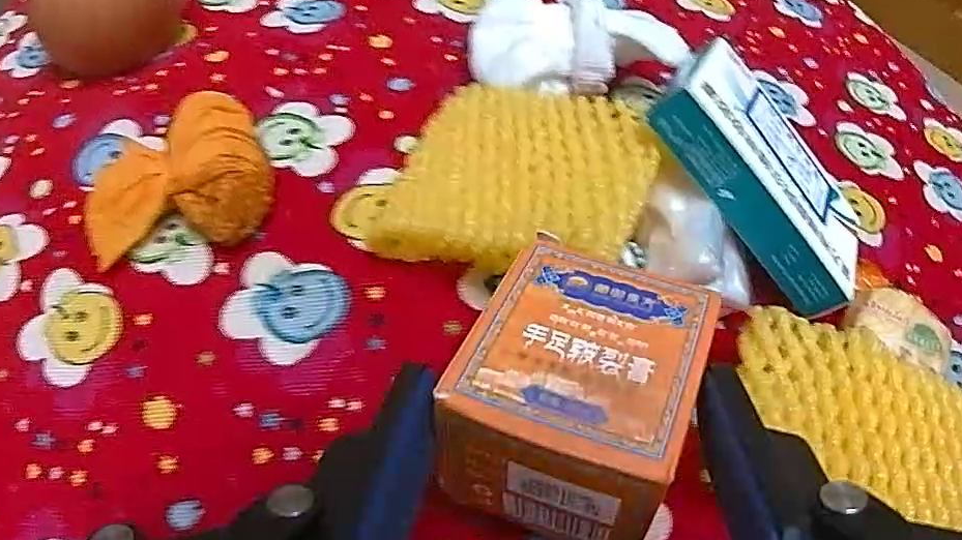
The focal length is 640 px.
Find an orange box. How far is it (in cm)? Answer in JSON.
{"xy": [574, 390], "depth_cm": 11.0}
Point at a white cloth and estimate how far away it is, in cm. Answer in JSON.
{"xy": [553, 38], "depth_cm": 23.3}
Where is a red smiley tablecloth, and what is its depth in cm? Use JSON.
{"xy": [66, 411], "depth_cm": 13.0}
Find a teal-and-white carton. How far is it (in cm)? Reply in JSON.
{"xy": [750, 173], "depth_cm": 18.3}
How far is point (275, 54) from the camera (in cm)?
24.4
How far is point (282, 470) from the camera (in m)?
0.141
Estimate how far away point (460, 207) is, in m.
0.181
